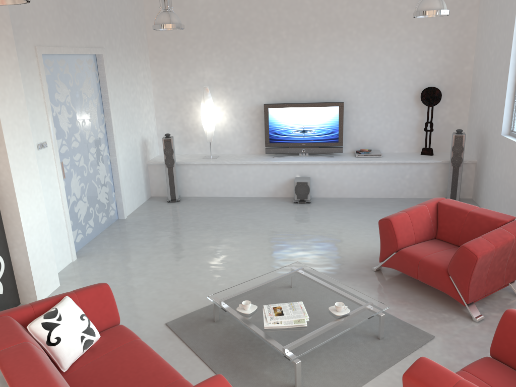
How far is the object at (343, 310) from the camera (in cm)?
371.8
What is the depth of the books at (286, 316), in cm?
368.8
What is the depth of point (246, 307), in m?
3.761
